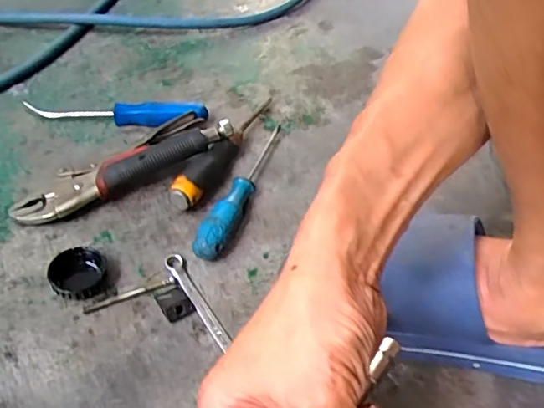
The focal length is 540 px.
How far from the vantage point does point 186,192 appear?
0.49 m

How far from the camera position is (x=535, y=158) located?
10.24 inches

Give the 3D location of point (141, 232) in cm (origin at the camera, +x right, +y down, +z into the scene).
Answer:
(-11.9, 2.6, 49.3)

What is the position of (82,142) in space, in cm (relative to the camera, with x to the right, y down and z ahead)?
(-19.9, -6.5, 56.7)

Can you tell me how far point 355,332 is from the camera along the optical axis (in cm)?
23.9

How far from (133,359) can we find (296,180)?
239mm

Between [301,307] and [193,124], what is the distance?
0.36 meters

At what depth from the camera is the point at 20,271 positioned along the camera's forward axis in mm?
455

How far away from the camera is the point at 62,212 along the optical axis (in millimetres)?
483

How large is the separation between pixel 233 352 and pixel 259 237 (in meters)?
0.25

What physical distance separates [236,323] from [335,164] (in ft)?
0.66

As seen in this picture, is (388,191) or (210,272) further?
(210,272)

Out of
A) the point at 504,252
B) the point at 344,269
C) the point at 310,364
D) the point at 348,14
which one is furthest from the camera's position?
the point at 348,14

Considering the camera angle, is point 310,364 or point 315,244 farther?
point 315,244

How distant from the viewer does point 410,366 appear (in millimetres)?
420

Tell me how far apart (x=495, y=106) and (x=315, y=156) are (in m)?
0.34

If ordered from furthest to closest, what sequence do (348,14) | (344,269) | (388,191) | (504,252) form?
1. (348,14)
2. (504,252)
3. (388,191)
4. (344,269)

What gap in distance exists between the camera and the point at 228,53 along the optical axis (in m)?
0.71

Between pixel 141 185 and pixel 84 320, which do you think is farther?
pixel 141 185

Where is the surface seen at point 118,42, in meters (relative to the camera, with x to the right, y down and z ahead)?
(-0.201, -0.212, 0.707)

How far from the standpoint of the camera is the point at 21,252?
0.47m

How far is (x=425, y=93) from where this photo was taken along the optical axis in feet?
0.99

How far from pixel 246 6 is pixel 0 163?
16.95 inches
